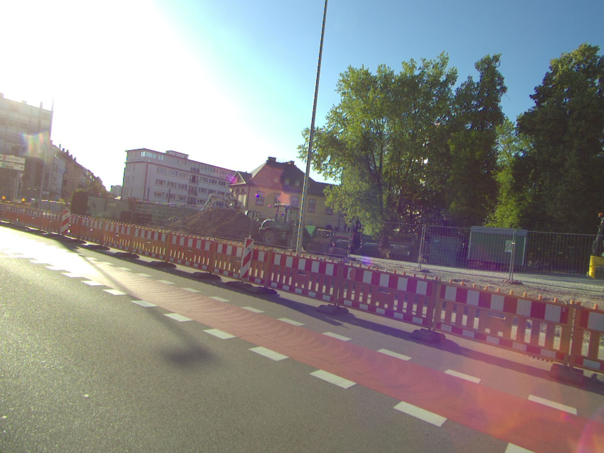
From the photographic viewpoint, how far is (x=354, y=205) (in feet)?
122

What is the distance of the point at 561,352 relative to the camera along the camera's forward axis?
6.81 meters

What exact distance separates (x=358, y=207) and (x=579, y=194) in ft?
57.8

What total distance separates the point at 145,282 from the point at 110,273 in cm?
126

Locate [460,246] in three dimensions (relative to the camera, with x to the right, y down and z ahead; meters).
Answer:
(12.54, 1.49, 29.22)

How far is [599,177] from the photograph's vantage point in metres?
24.8

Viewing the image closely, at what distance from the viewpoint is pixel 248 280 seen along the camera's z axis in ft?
32.8

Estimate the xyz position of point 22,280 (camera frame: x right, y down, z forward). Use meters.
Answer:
(-5.37, 1.00, 7.21)

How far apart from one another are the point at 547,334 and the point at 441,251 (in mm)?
21312

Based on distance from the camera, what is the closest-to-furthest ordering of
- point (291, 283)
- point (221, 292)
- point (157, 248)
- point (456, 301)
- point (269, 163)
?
point (456, 301)
point (221, 292)
point (291, 283)
point (157, 248)
point (269, 163)

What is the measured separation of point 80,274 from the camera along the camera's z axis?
8736 mm

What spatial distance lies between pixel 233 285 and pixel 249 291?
0.64 metres

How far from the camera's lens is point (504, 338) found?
24.3ft

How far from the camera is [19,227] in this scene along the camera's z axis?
19.8m

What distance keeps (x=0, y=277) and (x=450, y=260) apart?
1071 inches

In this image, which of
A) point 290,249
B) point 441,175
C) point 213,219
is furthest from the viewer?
point 441,175

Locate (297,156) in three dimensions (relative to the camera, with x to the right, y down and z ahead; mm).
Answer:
(-401, -6514, 36516)

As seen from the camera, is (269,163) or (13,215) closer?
(13,215)

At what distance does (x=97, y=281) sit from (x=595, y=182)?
31.3 meters

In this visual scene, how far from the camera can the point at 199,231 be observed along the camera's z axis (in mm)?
25697

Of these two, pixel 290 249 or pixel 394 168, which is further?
pixel 394 168

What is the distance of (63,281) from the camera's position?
24.9 ft

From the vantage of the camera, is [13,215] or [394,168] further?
[394,168]
